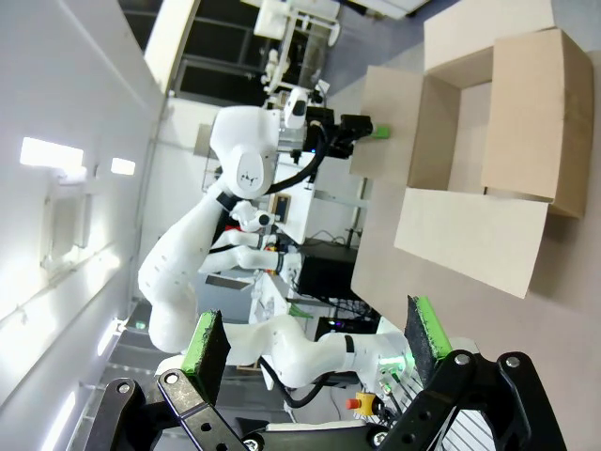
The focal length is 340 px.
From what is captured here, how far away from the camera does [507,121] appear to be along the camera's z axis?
1.317ft

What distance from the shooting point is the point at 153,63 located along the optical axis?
16.152 ft

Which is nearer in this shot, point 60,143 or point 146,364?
point 60,143

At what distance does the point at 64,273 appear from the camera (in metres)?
2.512

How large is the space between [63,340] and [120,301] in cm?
219.1

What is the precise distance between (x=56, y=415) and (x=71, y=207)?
192.2 cm

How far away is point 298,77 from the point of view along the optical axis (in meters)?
5.064

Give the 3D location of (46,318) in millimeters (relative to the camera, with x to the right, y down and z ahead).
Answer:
(-1994, 667, 2111)

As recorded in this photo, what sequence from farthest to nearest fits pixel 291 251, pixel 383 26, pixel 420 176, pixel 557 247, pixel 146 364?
pixel 146 364, pixel 383 26, pixel 291 251, pixel 420 176, pixel 557 247

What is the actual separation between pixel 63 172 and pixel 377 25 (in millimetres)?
3317

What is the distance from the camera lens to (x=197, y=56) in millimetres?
5326

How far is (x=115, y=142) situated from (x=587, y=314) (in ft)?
13.426

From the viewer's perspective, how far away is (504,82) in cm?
40.2

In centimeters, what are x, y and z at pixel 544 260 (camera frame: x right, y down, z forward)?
(37.2, 4.2, 43.1)

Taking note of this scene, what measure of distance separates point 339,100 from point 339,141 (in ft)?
11.524

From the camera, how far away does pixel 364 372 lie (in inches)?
36.20

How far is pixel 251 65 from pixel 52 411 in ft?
19.153

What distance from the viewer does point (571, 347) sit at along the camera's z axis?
351 mm

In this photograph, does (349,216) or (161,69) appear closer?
(349,216)

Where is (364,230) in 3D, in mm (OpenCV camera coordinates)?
(196, -7, 1037)

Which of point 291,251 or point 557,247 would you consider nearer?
point 557,247

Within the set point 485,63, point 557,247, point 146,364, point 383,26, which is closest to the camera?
point 557,247

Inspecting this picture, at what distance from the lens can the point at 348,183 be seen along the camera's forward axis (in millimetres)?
3246
